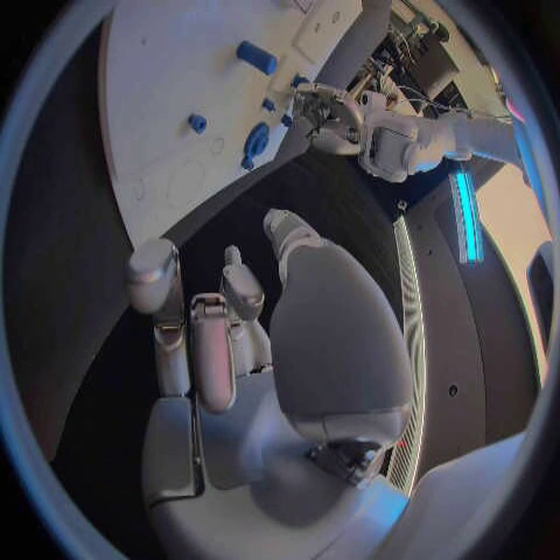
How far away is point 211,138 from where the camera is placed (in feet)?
0.516

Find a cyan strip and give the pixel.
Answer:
(469, 215)

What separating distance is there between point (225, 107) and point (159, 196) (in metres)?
0.114

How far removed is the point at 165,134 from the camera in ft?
0.305

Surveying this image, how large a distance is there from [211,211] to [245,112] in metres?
0.190

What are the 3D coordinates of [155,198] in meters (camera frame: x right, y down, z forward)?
(-0.137, -0.074, 0.139)

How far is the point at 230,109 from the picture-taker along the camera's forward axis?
144 millimetres

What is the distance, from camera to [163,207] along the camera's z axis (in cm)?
16.1

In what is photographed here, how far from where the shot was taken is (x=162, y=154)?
4.24 inches

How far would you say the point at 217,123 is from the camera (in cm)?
14.6

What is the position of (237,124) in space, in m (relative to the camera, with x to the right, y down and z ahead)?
(-0.055, -0.179, 0.179)

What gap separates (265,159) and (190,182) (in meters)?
0.250

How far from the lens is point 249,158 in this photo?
0.264m

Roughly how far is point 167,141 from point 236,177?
0.677 feet

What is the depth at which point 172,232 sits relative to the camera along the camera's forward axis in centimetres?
21.8
